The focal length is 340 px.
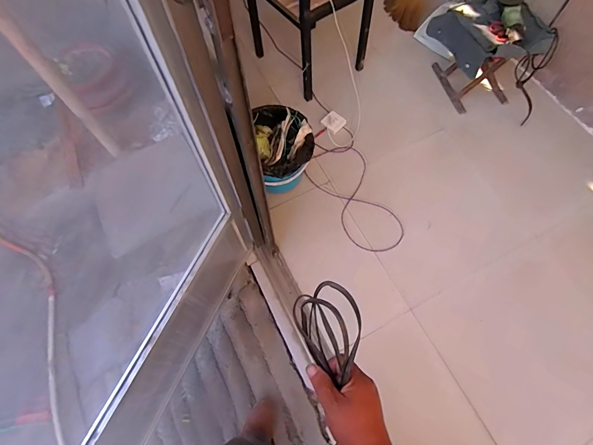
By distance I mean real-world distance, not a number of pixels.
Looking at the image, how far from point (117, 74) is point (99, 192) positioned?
587mm

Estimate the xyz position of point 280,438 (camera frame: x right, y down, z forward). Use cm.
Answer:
(-4.7, 70.2, 113.8)

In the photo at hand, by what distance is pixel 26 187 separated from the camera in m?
1.798

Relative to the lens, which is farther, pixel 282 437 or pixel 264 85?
pixel 264 85

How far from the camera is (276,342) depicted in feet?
4.063

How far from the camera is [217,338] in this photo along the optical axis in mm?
1295

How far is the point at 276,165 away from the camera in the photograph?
1195 millimetres

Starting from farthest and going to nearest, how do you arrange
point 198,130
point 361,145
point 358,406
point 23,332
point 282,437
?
point 23,332, point 361,145, point 282,437, point 198,130, point 358,406

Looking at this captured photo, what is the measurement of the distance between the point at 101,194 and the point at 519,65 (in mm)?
2057

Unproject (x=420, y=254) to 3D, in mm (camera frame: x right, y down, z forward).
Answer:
(475, 120, 1272)

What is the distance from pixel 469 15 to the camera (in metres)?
1.351

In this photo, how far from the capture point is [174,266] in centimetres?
147.6

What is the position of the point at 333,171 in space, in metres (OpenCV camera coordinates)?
(0.164, -0.221, 1.443)

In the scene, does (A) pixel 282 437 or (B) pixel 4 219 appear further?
(B) pixel 4 219

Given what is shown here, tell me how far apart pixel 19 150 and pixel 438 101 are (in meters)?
2.107

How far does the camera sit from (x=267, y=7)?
1.516 metres

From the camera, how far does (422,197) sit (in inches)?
53.80

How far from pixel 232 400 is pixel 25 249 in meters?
1.292

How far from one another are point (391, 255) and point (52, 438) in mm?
1505

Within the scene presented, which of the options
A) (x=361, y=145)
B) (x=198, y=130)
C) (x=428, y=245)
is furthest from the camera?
(x=361, y=145)

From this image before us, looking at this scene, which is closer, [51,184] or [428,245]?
[428,245]

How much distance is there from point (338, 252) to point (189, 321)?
23.07 inches

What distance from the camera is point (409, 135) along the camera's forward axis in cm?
147.3
